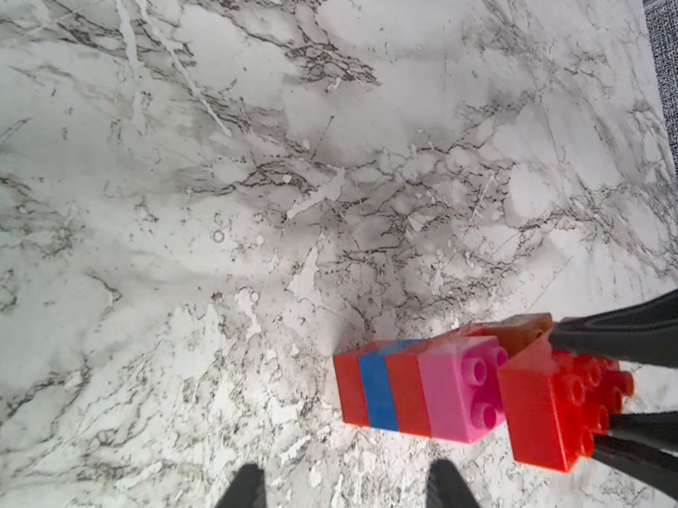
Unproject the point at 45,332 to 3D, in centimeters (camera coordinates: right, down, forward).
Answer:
(-9.9, 2.4, 16.4)

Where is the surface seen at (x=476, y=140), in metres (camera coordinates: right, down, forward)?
(0.100, -0.077, 0.341)

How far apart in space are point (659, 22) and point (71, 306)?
86.9 centimetres

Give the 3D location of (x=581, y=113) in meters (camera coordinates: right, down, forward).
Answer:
(0.239, -0.131, 0.463)

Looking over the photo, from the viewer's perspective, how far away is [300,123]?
0.243 m

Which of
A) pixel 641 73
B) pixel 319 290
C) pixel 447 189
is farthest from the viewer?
pixel 641 73

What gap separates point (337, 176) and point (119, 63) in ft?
0.377

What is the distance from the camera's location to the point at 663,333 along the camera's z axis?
15.4cm

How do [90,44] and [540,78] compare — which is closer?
[90,44]

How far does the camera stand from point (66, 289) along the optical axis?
0.556ft

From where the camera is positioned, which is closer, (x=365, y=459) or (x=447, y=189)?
(x=365, y=459)

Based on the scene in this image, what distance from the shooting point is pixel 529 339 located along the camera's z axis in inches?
7.91

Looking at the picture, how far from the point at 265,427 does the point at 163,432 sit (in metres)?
0.044

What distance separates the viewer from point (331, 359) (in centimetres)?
23.7

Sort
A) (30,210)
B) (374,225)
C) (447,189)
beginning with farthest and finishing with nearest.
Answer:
(447,189) → (374,225) → (30,210)

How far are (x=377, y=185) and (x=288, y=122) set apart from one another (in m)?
0.064

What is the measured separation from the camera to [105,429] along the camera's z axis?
173 millimetres

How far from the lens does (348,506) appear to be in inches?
9.19

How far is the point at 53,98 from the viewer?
0.172m

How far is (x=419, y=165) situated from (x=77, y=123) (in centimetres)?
19.2

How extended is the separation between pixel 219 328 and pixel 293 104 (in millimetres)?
112

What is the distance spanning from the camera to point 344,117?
0.262 m

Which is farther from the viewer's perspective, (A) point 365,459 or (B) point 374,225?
(B) point 374,225
